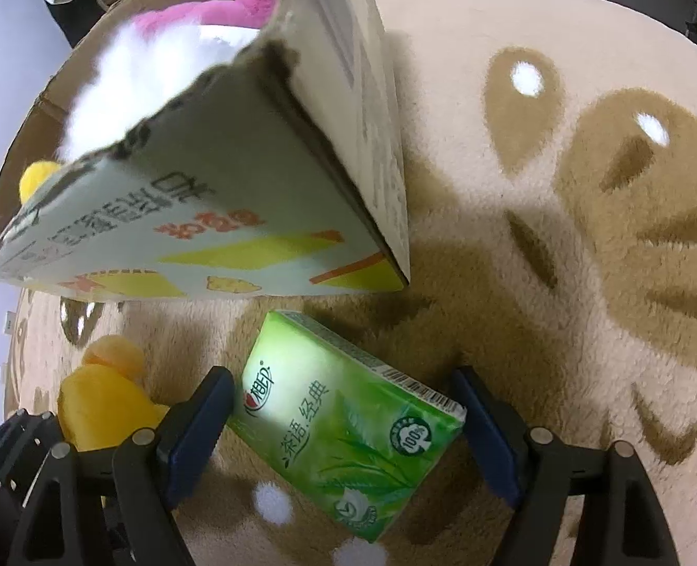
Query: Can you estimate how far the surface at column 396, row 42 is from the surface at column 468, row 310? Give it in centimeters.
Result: I get 17.6 cm.
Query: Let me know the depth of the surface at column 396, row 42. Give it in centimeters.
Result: 16.7 cm.
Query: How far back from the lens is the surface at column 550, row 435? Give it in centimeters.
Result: Around 6.8 cm.
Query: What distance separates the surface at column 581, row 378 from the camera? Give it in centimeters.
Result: 9.1 cm, roughly.
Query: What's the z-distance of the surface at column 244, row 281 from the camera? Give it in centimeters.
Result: 10.7 cm from the camera.
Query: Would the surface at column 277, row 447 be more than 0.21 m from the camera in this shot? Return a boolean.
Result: false
